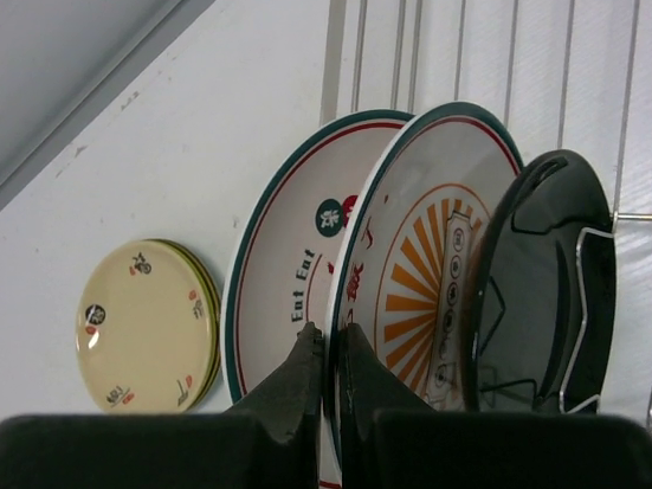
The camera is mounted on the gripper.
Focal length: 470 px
Range to the point at 544,185 (m)?
0.175 m

Which one is closer up, the point at 290,190 or the point at 62,192?
the point at 290,190

Taking depth into account, what's the distance between the point at 544,185 and the point at 290,190 (m)?
0.096 m

What's the depth of the point at 205,356 in this frame (m)?
0.343 m

distance camera the point at 135,266
Give it in m.
0.387 m

